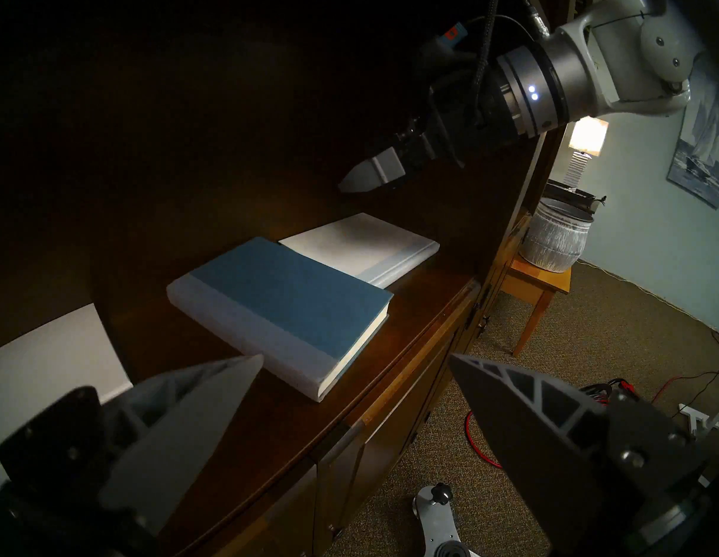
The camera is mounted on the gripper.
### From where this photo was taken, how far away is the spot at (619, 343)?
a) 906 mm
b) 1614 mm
b

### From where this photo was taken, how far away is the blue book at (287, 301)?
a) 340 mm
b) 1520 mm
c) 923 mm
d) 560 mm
a

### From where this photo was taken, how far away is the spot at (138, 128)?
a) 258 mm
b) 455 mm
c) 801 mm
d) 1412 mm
a

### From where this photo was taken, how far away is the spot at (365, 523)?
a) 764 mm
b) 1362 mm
a

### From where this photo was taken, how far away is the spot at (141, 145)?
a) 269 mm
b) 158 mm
a

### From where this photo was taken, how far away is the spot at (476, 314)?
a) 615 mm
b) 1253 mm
a

